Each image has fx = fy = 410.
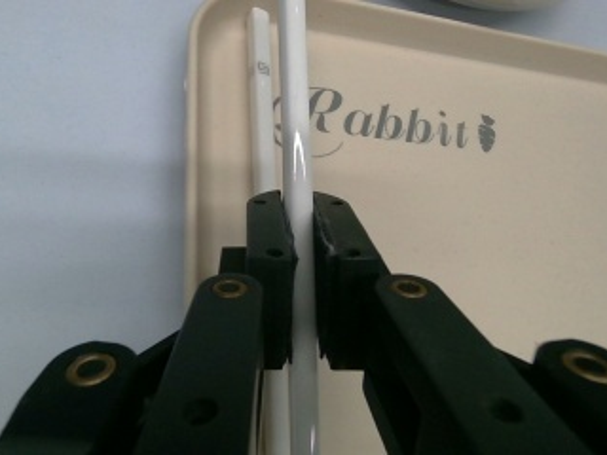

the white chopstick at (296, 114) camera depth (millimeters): 104
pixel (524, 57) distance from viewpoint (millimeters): 202
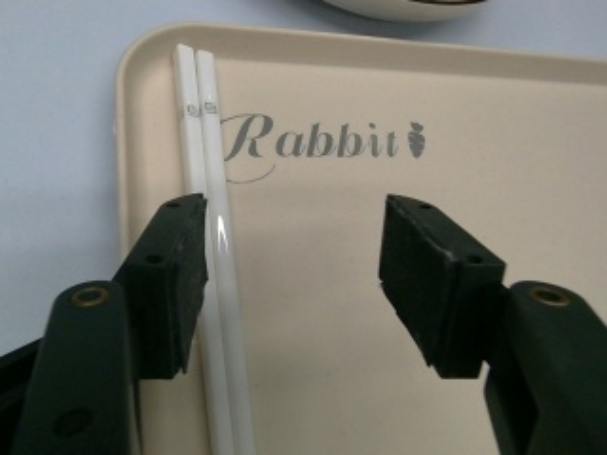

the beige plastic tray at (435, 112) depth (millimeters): 200
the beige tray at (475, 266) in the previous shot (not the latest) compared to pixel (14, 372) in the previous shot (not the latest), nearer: pixel (14, 372) in the previous shot (not the latest)
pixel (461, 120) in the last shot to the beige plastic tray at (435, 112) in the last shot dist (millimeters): 14
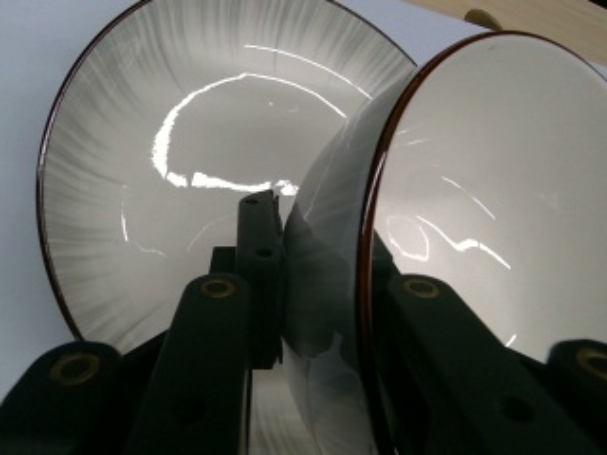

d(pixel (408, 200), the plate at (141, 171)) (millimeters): 100
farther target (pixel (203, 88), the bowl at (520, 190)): pixel (203, 88)
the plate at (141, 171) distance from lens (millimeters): 146
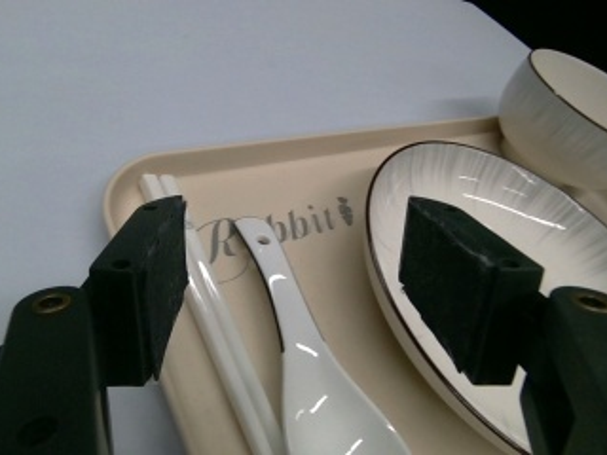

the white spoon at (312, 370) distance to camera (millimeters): 163
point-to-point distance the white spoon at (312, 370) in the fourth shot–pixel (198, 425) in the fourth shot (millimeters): 48
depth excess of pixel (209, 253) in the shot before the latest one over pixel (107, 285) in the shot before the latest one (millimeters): 30
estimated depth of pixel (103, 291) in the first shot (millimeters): 108
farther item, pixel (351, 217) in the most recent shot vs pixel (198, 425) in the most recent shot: pixel (351, 217) in the most recent shot
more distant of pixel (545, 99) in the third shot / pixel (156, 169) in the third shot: pixel (156, 169) in the third shot
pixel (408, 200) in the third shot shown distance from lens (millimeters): 158
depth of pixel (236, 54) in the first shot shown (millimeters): 151
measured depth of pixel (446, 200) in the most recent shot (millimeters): 261
